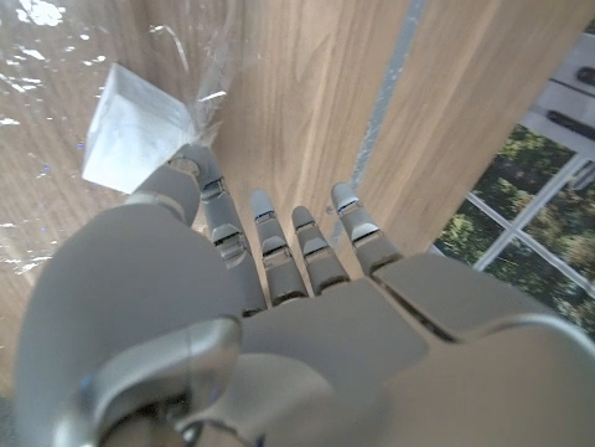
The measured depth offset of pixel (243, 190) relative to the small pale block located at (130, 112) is 14.1 centimetres.
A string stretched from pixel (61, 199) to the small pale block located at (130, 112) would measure 11.7 centimetres.
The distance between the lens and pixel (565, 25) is 36.2 centimetres.
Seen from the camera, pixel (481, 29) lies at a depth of 30.5 centimetres.
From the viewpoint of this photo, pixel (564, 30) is 36.6 centimetres away.
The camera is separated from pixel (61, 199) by 19.5 centimetres.
